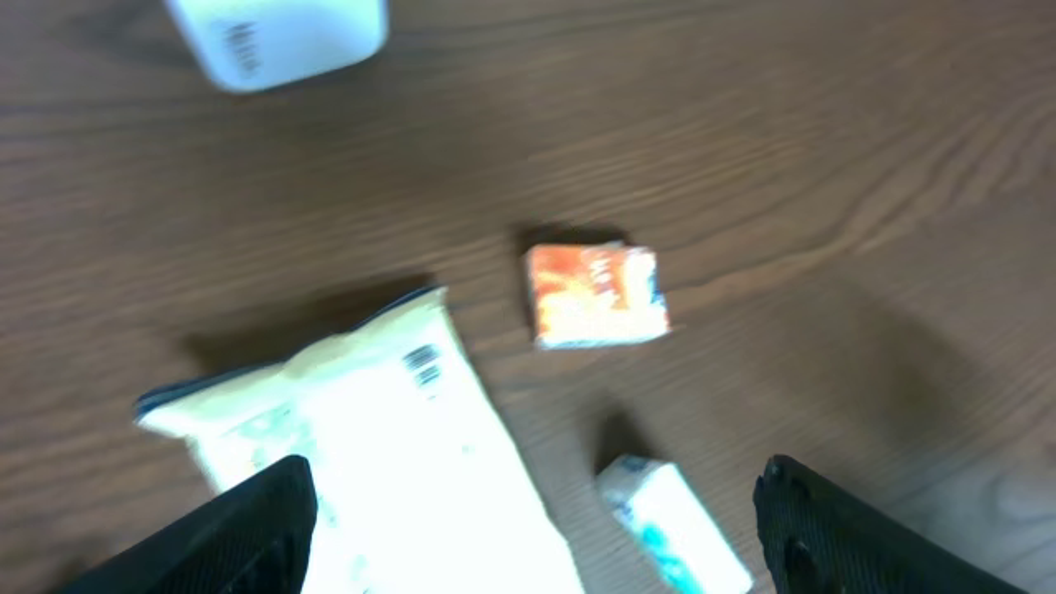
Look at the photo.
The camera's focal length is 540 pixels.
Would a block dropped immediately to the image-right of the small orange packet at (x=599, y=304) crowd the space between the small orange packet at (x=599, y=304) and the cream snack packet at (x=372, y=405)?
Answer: no
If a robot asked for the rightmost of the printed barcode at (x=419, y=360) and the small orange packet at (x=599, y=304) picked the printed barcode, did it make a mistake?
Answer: yes
